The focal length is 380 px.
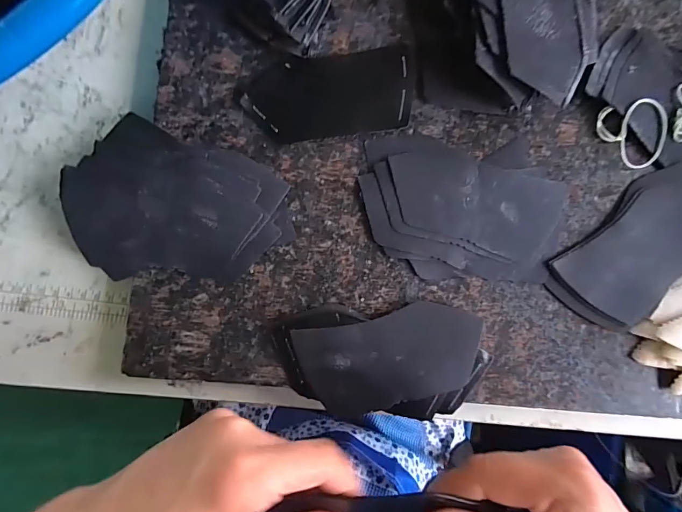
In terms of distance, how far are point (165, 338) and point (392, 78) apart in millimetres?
257

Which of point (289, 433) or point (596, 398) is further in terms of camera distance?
point (289, 433)

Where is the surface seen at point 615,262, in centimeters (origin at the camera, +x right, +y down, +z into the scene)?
(21.1, 0.5, 29.4)

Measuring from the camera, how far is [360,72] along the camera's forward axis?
11.64 inches

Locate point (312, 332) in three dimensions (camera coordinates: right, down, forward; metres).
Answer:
(-0.021, 0.055, 0.275)

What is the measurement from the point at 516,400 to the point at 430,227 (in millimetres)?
148

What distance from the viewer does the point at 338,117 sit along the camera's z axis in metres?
0.29

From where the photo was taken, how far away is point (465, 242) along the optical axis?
11.34 inches

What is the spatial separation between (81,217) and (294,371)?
0.19 metres

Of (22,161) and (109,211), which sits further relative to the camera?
(22,161)

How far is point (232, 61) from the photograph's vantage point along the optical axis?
287 millimetres

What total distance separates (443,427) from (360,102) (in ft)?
1.09

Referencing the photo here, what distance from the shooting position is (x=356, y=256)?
289 millimetres

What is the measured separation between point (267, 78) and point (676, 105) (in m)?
0.32

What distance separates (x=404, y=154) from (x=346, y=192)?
5.3 centimetres

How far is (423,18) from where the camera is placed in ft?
0.95

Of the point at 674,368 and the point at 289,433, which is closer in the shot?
the point at 674,368

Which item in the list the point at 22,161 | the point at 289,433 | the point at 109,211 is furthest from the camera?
the point at 289,433

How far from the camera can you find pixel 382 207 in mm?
286

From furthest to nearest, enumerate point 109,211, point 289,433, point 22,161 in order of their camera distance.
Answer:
1. point 289,433
2. point 22,161
3. point 109,211

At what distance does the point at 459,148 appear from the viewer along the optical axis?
0.30 metres

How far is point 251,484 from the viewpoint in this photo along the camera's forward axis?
0.17m

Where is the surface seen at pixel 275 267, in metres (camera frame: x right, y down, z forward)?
(-0.049, 0.008, 0.284)
